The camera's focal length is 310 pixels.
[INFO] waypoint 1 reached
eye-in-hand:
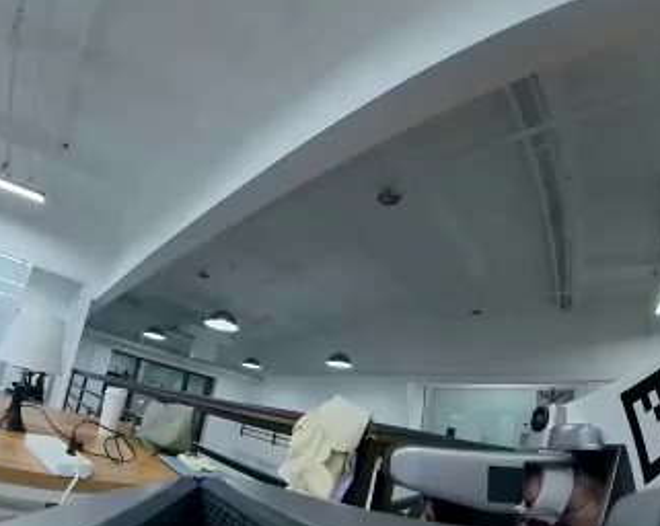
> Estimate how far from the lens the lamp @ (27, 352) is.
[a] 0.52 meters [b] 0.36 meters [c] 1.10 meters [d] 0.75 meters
a
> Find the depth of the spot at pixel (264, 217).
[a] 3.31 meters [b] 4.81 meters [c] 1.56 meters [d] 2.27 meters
a
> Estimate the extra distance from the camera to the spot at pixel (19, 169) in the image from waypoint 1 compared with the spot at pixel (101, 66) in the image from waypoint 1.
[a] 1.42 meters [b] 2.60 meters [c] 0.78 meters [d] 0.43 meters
c
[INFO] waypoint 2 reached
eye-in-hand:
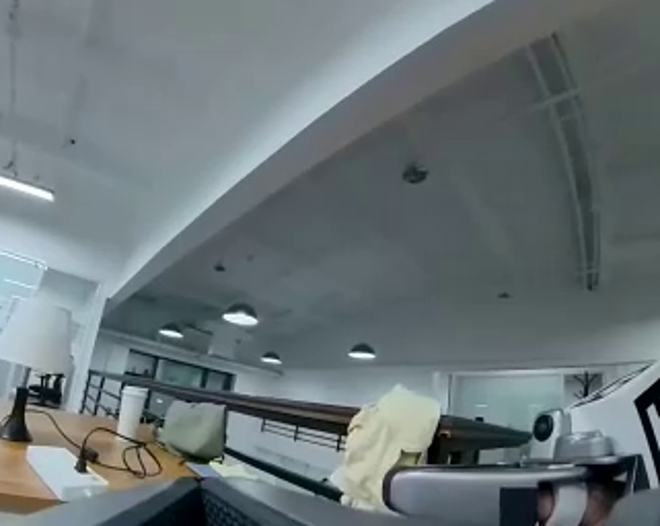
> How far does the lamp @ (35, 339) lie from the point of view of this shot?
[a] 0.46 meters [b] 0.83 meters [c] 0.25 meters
a
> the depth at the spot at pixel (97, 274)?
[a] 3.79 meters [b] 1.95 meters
a
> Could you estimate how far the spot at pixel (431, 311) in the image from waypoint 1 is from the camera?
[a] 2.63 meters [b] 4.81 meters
b
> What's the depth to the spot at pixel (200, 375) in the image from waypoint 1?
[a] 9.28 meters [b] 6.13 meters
b
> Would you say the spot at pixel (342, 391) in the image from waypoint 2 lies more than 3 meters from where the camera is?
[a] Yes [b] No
a
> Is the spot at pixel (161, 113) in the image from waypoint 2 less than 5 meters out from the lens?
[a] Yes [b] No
a
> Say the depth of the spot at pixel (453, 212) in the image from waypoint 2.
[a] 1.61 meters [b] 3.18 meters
b
